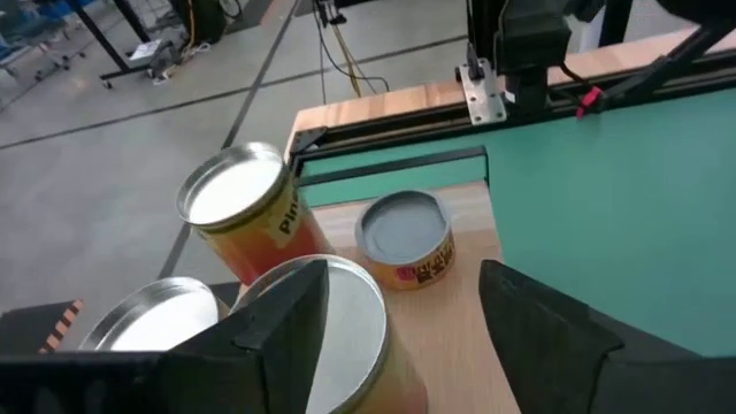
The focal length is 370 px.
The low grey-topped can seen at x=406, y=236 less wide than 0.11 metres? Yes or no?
yes

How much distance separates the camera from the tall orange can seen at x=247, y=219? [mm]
199 millimetres

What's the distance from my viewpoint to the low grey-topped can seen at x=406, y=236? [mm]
244 millimetres

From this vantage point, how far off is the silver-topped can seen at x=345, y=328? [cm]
13.6 centimetres

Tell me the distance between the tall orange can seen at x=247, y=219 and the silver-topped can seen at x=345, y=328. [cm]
9.3 centimetres

